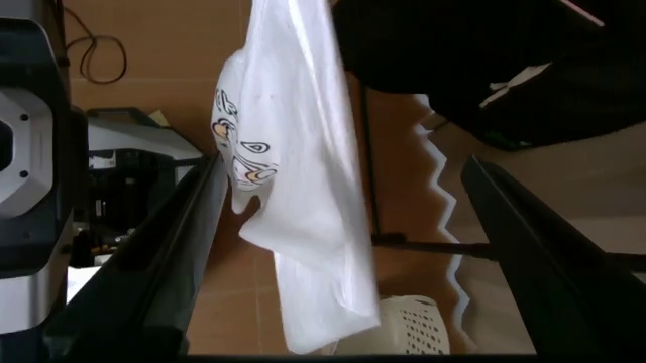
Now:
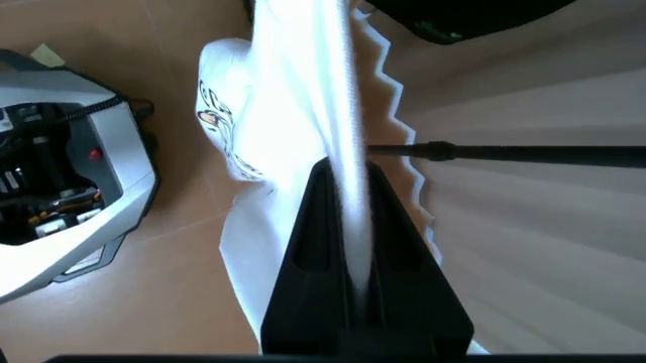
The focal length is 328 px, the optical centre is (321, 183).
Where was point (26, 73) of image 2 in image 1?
[143, 126]
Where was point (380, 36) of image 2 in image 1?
[437, 151]
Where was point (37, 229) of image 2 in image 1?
[96, 258]
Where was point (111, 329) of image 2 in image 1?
out of view
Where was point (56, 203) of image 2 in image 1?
[118, 239]
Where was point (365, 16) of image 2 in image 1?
[428, 132]
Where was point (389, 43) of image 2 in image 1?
[445, 159]
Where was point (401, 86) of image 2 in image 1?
[454, 200]
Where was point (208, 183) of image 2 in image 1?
[254, 253]
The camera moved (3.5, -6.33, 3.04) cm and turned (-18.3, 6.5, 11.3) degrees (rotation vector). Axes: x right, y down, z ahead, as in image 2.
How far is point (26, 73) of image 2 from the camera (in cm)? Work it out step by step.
In image 1: (143, 126)
Lens distortion: too large to triangulate
Depth ≈ 77.8 cm
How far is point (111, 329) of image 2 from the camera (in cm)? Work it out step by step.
In image 1: out of view, so can't triangulate
Depth ≈ 107.4 cm
